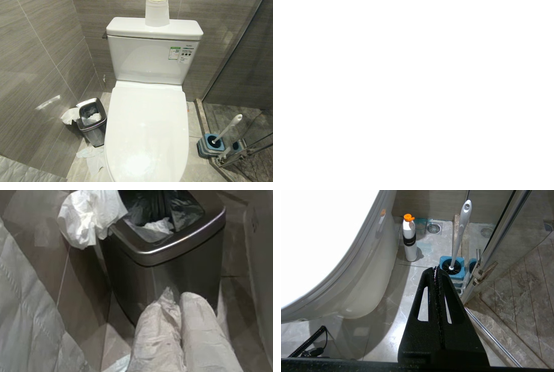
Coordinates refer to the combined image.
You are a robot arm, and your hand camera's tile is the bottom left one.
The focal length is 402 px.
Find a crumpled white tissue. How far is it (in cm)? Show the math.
Pixel: (89, 214)
Edge pixels: (59, 228), (122, 202)
Span in pixels = √((122 − 59)² + (228 − 202)²) = 68 px
Actual span ≈ 10.5 cm
Depth = focal length × actual span ÷ span in pixels = 402 × 10.5 ÷ 68 = 62.1 cm
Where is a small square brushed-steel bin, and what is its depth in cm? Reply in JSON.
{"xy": [162, 251], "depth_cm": 59.3}
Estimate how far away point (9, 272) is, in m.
0.25
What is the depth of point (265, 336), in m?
0.80
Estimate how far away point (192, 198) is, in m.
0.66
